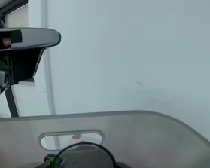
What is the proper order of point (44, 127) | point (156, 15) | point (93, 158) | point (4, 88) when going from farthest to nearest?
point (156, 15) → point (4, 88) → point (44, 127) → point (93, 158)

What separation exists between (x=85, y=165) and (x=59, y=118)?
57 mm

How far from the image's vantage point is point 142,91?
55.3 centimetres

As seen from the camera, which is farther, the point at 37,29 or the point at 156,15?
the point at 156,15

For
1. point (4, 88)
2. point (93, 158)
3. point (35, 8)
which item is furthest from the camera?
point (35, 8)

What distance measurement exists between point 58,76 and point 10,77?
19.91 inches

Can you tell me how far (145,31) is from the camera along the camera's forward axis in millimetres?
499

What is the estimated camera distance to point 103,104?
0.620 meters

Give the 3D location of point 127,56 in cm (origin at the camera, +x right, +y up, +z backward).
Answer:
(10.6, 12.7, -54.3)

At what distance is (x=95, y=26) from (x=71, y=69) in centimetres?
26.4

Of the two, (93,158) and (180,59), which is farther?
(180,59)

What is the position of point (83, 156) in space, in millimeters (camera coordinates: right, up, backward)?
(-17, -62, -84)

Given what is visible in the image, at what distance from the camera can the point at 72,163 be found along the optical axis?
0.264 ft

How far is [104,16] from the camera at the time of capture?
52.9 centimetres

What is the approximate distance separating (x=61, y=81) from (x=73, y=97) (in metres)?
0.124

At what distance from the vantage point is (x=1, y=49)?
0.131m

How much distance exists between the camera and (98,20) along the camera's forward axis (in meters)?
0.541

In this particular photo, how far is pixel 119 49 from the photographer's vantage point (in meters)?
0.546

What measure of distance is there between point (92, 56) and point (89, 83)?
0.141 metres

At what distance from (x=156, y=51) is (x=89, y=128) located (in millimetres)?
495

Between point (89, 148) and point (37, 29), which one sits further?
point (37, 29)

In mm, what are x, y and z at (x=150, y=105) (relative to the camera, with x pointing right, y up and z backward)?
(226, -98, -553)

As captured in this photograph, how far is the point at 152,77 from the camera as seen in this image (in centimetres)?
53.0
